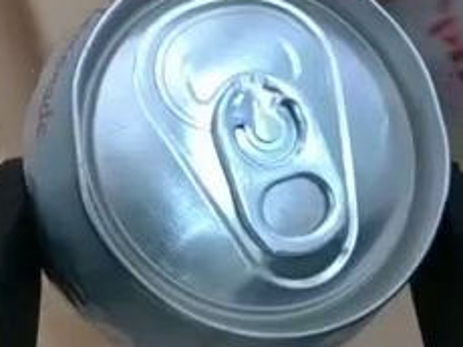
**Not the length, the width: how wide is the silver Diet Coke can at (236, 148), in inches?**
Approximately 2 in

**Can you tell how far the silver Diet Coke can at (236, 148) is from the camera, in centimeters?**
Approximately 8 cm

